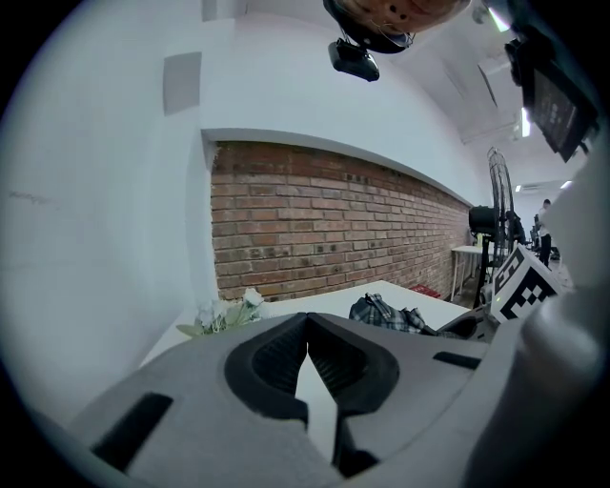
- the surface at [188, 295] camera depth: 14.6 in.
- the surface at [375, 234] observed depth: 34.2 in.
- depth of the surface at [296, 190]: 27.4 in.
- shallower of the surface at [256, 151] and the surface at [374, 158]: The surface at [256, 151].
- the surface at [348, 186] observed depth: 31.3 in.
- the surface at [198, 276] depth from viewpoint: 17.2 in.
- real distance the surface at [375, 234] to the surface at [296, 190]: 22.2 in.
